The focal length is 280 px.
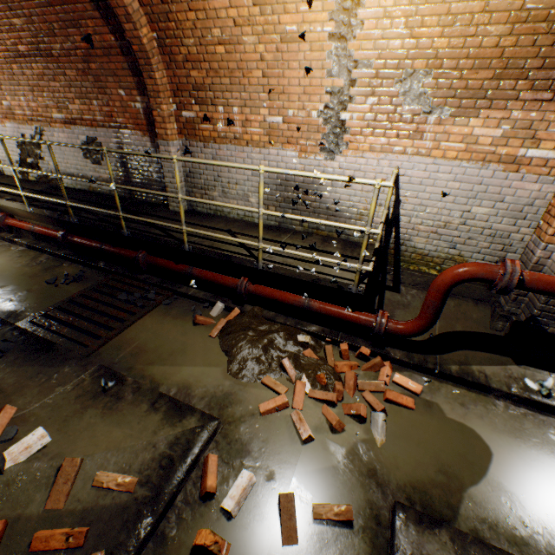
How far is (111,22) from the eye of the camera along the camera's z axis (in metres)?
4.17

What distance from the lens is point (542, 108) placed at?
305 cm

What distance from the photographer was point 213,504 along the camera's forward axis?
2.27m

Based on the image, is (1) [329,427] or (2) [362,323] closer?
(1) [329,427]

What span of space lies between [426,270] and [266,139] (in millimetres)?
3270

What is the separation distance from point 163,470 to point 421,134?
465cm

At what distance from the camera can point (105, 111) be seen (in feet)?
17.5

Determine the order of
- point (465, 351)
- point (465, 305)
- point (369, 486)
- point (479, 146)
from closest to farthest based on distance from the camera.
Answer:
1. point (369, 486)
2. point (479, 146)
3. point (465, 351)
4. point (465, 305)

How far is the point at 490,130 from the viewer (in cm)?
331

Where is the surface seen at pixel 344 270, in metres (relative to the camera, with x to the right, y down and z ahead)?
(0.91, -0.09, 3.74)

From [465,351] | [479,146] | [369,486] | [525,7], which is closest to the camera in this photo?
[369,486]

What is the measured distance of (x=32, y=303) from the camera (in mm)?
4414

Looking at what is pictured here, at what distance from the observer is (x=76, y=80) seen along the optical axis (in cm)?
520

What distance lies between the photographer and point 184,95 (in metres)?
4.56

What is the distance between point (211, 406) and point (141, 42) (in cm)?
507

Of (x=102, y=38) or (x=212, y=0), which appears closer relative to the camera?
(x=212, y=0)

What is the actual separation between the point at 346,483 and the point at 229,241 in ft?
11.1

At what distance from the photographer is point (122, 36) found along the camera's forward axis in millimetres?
4289

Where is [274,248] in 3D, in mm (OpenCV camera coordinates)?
(-40, -380, 3631)

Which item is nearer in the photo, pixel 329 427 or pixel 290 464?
pixel 290 464

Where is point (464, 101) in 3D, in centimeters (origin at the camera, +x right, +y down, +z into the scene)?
(220, -207, 326)

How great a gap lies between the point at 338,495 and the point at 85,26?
7.10 metres

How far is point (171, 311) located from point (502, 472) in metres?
4.37
